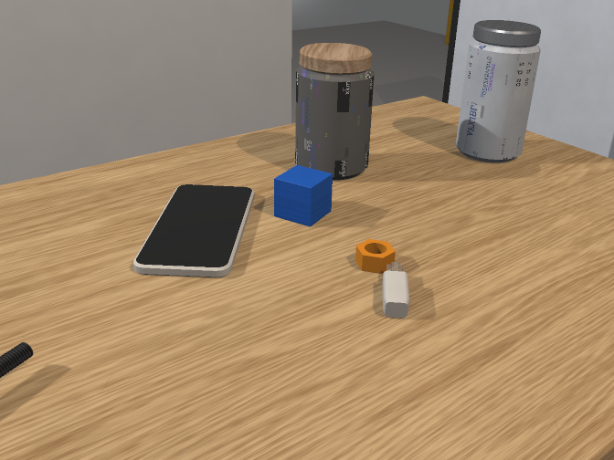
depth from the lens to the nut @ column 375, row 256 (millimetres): 470
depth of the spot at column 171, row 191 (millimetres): 595
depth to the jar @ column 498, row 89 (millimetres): 635
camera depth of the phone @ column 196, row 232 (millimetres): 509
